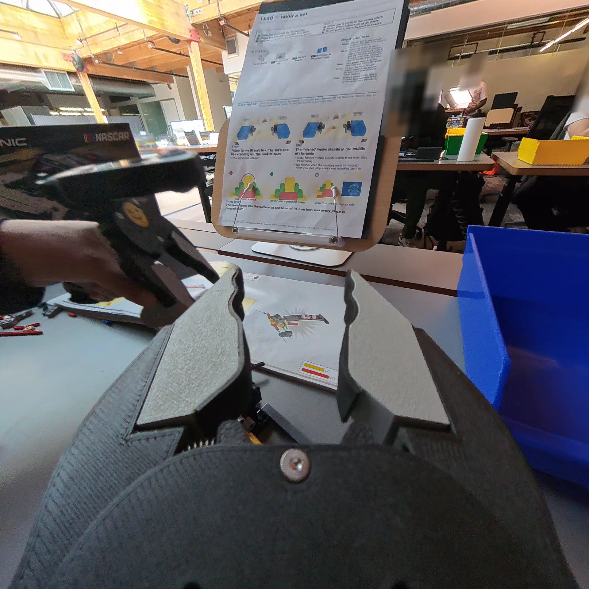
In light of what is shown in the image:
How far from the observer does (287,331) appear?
335 millimetres

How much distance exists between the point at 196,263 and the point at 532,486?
0.33 meters

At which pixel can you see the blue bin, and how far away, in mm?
(525, 318), 333 mm

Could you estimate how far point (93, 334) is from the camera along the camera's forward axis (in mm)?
355

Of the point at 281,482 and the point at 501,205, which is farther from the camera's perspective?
the point at 501,205

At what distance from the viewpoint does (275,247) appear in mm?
582

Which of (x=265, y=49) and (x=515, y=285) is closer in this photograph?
(x=515, y=285)

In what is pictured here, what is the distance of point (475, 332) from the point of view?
246 mm

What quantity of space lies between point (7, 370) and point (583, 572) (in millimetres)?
556

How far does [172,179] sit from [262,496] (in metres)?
0.23

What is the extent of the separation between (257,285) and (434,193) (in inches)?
134.26

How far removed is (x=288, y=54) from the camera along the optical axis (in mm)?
461

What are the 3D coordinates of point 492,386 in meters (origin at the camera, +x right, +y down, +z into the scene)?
(0.138, 0.064, 0.173)

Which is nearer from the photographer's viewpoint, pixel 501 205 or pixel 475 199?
pixel 501 205

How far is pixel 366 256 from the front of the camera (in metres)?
0.53

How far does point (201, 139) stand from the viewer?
4557mm

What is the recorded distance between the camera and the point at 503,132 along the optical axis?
3532 mm

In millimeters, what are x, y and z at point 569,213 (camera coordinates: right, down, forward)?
(1807, -531, 1624)
